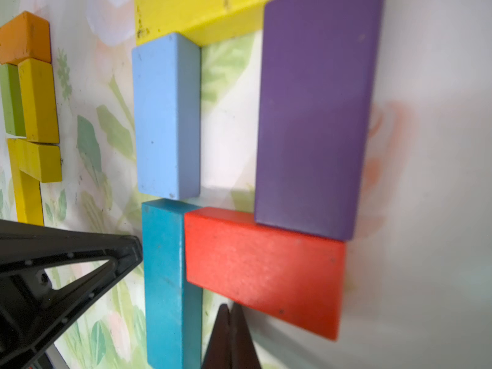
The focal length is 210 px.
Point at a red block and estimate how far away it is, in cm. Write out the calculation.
Position in the image: (274, 269)
Edge pixels: (185, 243), (342, 292)
Span in pixels = √((342 - 185)² + (292 - 243)²) = 164 px
Physical span ≈ 6.0 cm
Distance = focal length · physical span / span in pixels = 210 · 6.0 / 164 = 7.7 cm
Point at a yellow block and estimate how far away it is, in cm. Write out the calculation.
Position in the image: (36, 80)
Edge pixels: (22, 103), (55, 99)
Span in pixels = √((55 - 22)² + (103 - 99)²) = 33 px
Physical span ≈ 2.7 cm
Distance = focal length · physical span / span in pixels = 210 · 2.7 / 33 = 17.2 cm
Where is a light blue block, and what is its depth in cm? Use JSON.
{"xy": [165, 59], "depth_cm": 8.4}
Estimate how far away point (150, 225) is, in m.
0.105
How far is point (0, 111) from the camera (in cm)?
27.2
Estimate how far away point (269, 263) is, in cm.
7.1
